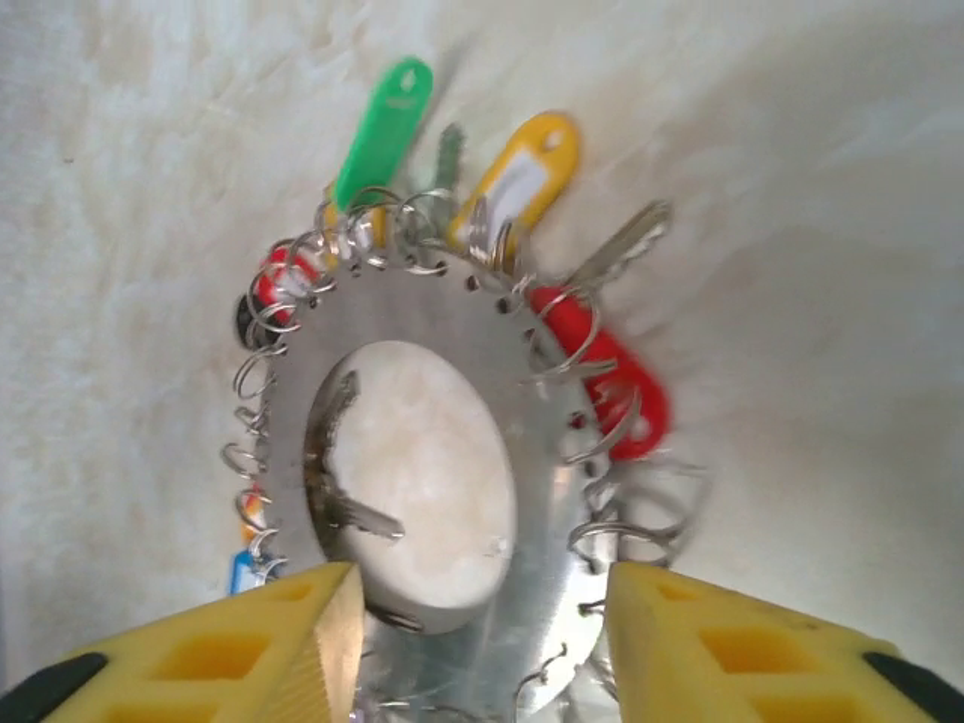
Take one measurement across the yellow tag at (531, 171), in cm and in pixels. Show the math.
Actual size ≈ 3.6 cm
Opposite edges: (488, 233), (568, 118)
Size in the image = √((568 − 488)² + (233 − 118)²) = 140 px
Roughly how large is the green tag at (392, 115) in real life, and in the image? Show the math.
Actual size ≈ 4.5 cm
Opposite edges: (355, 203), (417, 59)
Size in the image = √((417 − 355)² + (203 − 59)²) = 157 px
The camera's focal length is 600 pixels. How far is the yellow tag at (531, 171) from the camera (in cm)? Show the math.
Depth = focal length × actual size / size in the image = 600 × 3.6 / 140 = 15.4 cm
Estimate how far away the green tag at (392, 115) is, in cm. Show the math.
Depth = focal length × actual size / size in the image = 600 × 4.5 / 157 = 17.2 cm
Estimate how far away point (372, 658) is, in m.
0.188
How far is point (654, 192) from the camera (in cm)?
13.3
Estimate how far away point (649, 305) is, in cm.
13.4
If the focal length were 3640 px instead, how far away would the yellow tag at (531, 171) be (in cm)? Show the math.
Depth = focal length × actual size / size in the image = 3640 × 3.6 / 140 = 93.6 cm
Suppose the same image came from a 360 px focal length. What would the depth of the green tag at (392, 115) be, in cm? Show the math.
Depth = focal length × actual size / size in the image = 360 × 4.5 / 157 = 10.3 cm
